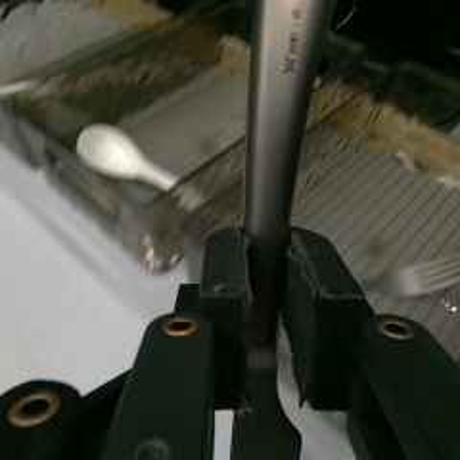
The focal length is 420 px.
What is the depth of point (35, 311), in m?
0.285
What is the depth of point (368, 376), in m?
0.064
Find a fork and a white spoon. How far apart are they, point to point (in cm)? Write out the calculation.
Fork: at (428, 276), depth ≈ 30.3 cm
White spoon: at (121, 160), depth ≈ 35.7 cm
Offset across the image ≈ 25.4 cm
Depth offset = 35.7 − 30.3 = 5.4 cm
Distance = √(offset across the image² + depth offset²) = √(25.4² + 5.4²) = 26.0 cm
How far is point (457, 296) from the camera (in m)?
0.293
